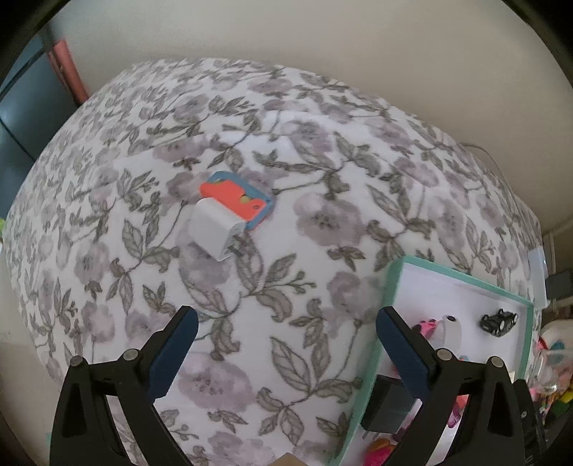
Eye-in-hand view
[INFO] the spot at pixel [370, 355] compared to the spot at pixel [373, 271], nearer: The spot at pixel [370, 355]
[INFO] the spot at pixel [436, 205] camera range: 23.0 cm
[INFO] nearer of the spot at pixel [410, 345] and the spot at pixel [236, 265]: The spot at pixel [410, 345]
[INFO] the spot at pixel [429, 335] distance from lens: 16.2 cm
